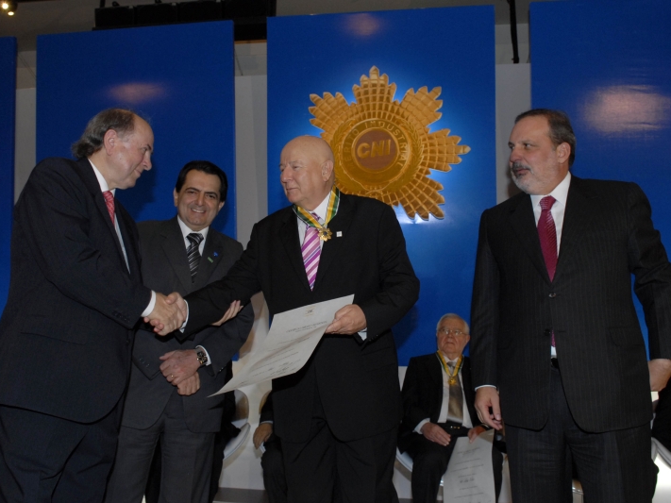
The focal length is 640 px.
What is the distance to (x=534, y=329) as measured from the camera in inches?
98.3

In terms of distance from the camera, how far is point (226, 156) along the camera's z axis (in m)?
5.00

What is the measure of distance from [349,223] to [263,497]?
3.09m

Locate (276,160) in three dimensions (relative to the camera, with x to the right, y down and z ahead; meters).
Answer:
(-0.45, -0.69, 4.87)

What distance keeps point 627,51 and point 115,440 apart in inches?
168

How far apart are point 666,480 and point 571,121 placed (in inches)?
102

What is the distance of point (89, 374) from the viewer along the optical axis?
2321mm

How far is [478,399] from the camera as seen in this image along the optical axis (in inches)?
106

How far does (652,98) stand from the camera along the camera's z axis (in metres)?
4.65

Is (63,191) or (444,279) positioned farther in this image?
(444,279)

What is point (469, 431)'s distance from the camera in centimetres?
439

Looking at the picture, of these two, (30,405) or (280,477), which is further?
(280,477)

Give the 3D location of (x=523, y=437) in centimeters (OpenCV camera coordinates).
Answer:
(72, 71, 249)

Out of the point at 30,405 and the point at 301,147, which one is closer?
the point at 30,405

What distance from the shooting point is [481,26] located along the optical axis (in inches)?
189

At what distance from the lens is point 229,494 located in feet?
16.6

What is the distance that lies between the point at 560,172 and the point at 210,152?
3.07 metres

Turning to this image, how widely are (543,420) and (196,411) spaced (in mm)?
1585

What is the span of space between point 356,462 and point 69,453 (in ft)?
3.52

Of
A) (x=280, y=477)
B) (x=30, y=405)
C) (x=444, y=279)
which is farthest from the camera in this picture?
(x=444, y=279)

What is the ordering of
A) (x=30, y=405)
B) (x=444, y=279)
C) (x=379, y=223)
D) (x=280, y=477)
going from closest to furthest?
(x=30, y=405) → (x=379, y=223) → (x=280, y=477) → (x=444, y=279)

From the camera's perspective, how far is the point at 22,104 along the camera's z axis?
243 inches

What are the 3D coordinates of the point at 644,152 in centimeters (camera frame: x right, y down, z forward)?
(219, -70, 462)
